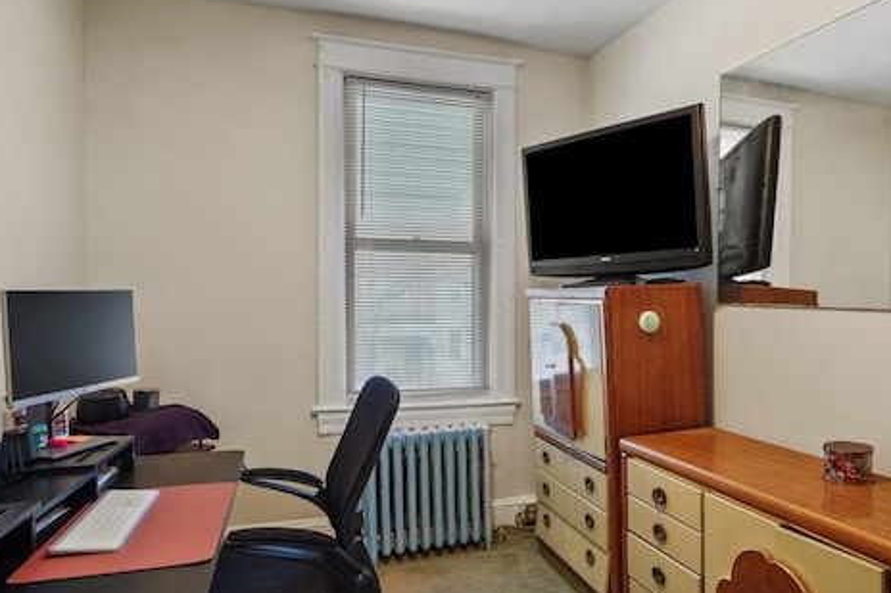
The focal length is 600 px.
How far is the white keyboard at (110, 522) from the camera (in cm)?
147.3
